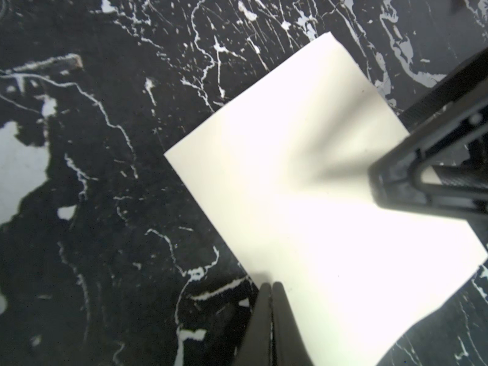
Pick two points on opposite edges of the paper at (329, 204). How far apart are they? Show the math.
Physical size: about 15.5 cm
Endpoints: (246, 90), (415, 322)
Size in the image = sqrt((415 - 246)^2 + (322 - 90)^2) = 287 px
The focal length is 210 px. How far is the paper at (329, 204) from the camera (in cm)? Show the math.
Distance = focal length * physical size / size in the image = 210 * 15.5 / 287 = 11.3 cm
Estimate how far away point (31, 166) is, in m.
0.08
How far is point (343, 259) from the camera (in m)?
0.11
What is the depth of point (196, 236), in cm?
9.6
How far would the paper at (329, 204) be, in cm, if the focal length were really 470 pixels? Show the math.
Distance = focal length * physical size / size in the image = 470 * 15.5 / 287 = 25.4 cm
